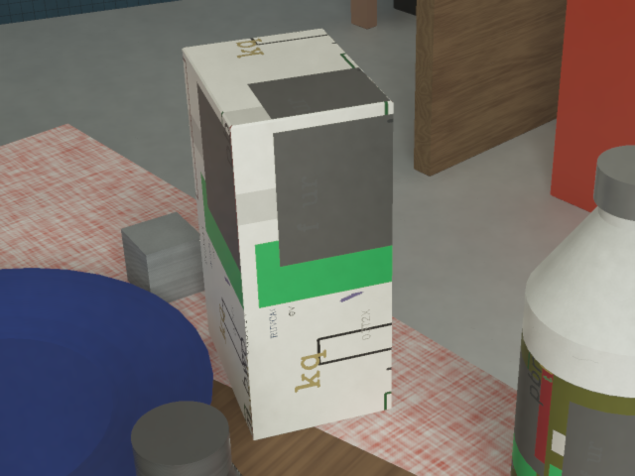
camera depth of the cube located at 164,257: 60.1 cm.
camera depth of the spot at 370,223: 47.6 cm.
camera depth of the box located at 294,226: 46.5 cm.
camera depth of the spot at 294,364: 50.0 cm.
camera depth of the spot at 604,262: 37.2 cm.
